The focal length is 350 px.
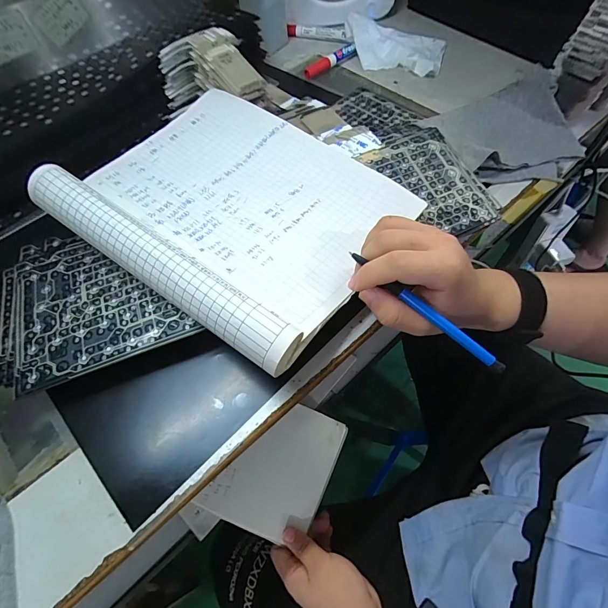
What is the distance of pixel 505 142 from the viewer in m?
0.423

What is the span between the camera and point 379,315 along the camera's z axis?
26.3cm

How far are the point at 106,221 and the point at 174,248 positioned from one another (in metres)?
0.068

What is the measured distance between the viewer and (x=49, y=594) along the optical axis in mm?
223

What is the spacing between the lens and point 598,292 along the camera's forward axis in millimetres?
303

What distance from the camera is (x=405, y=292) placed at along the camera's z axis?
260mm

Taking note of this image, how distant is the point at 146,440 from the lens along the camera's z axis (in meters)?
0.273

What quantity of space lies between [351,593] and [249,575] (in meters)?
0.177

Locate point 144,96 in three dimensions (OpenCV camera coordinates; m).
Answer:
(-0.199, -0.258, 0.435)

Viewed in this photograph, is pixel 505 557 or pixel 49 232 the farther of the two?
pixel 49 232

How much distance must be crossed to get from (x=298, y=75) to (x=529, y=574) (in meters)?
0.652

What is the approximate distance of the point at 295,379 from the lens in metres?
0.284

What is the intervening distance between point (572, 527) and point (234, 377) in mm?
279

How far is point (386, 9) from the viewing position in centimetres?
60.4

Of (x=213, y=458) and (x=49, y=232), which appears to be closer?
(x=213, y=458)

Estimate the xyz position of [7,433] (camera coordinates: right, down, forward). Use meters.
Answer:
(-0.237, 0.103, 0.278)

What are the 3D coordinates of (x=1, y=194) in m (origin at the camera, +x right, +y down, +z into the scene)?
(-0.341, -0.123, 0.394)

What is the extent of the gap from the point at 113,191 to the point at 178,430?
23.9cm

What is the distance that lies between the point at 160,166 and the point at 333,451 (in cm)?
38.2

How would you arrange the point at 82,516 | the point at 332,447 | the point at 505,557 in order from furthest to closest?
the point at 332,447 → the point at 505,557 → the point at 82,516

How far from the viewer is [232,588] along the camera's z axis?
0.472m

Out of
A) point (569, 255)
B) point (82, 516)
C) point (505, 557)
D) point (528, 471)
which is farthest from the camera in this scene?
point (569, 255)

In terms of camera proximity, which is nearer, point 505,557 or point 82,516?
point 82,516
